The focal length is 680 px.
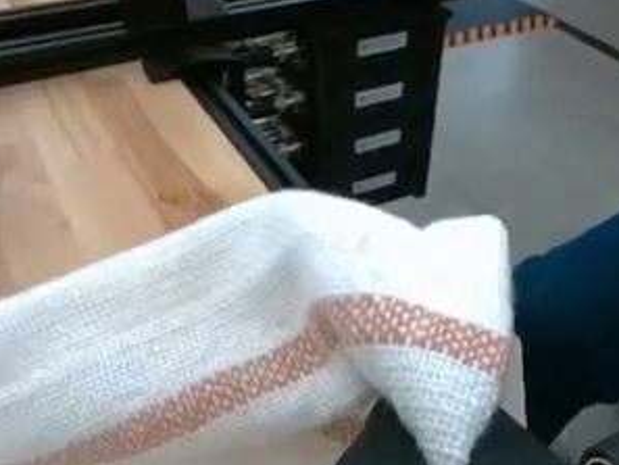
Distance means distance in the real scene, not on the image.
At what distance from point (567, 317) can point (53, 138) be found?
53.9cm

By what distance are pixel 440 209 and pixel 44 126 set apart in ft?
4.683

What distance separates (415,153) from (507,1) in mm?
2566

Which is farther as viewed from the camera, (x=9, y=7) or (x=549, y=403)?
(x=549, y=403)

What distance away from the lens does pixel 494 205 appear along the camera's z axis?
1768mm

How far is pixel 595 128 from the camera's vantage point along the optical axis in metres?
2.079

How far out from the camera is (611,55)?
8.153 ft

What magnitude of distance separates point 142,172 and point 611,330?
0.527 meters

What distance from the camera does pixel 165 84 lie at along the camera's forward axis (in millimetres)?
458

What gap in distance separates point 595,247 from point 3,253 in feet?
1.977

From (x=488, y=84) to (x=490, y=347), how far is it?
235.8cm

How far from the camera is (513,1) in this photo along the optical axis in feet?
9.523

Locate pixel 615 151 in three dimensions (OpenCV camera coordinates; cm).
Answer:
(91.5, -24.3, 196.7)

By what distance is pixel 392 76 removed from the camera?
56.7 cm

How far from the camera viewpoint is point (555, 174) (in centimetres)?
188.1

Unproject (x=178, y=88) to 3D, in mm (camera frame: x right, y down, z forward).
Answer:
(-83, -91, 453)

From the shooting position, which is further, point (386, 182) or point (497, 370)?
point (386, 182)

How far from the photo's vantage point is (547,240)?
164.7 cm

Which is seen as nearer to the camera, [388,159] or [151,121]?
[151,121]

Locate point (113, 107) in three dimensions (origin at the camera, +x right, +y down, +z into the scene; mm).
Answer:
(-119, -76, 435)

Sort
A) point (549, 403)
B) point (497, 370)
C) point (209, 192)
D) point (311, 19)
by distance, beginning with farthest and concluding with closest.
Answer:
point (549, 403), point (311, 19), point (209, 192), point (497, 370)

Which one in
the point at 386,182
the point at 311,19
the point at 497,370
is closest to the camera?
the point at 497,370

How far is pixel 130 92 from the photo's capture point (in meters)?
0.450
